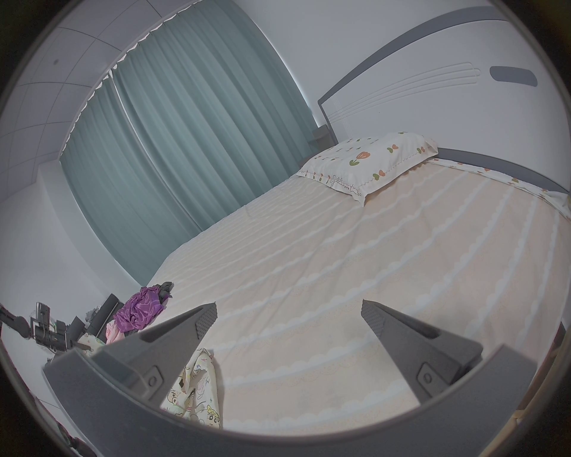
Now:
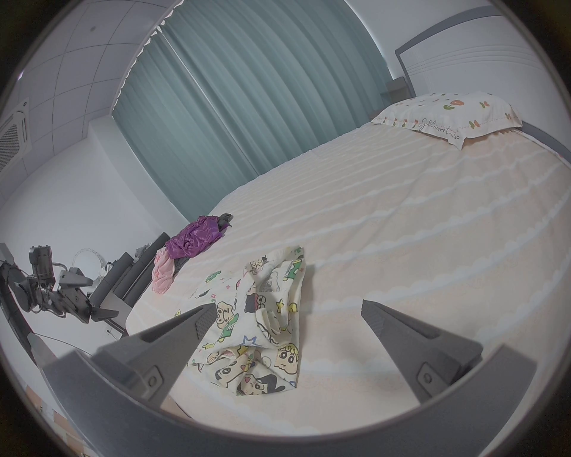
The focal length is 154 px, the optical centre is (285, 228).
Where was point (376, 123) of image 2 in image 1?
[300, 176]
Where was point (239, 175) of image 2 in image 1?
[182, 230]
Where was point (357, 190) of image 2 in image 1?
[267, 266]
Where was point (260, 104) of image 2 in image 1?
[197, 160]
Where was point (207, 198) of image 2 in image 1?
[151, 255]
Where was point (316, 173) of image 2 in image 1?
[243, 238]
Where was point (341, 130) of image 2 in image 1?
[274, 180]
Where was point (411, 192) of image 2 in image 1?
[306, 269]
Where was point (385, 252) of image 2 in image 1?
[277, 335]
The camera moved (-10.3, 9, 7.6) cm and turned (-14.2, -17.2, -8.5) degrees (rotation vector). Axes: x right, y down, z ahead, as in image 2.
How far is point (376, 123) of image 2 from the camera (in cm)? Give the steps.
Same point in image 1: (300, 176)
Lens distortion: too large to triangulate
Depth by eye ≈ 75.4 cm
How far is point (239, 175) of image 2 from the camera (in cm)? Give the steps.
Same point in image 1: (182, 230)
Lens distortion: too large to triangulate
Depth by eye ≈ 171.9 cm
